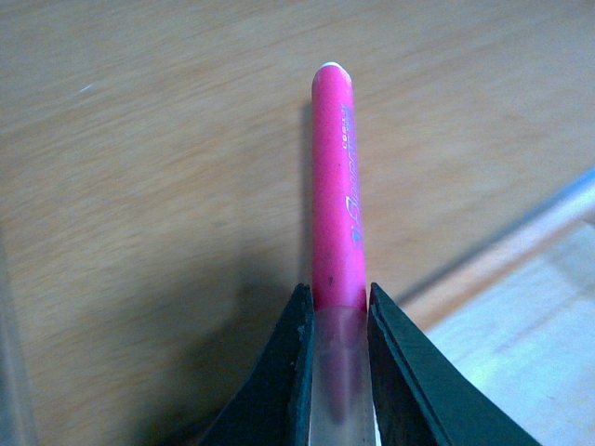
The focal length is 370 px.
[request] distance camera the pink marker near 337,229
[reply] 4 inches.
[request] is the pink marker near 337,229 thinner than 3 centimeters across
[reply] Yes.
